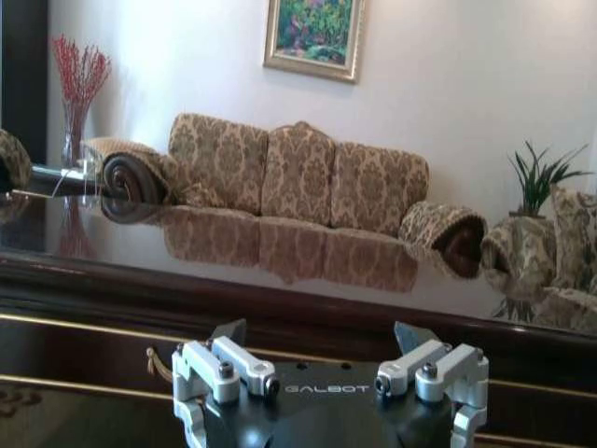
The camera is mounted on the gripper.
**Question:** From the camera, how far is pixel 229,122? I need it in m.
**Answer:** 2.37 m

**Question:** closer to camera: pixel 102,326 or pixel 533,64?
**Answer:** pixel 102,326

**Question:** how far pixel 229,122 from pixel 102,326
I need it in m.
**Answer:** 1.95 m

